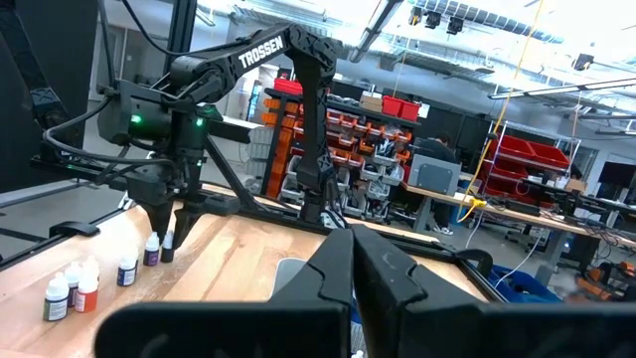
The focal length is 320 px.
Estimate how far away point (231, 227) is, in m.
0.66
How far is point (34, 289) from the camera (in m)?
0.36
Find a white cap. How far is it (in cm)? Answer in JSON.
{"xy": [58, 283], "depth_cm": 32.1}
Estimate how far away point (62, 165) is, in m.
0.72
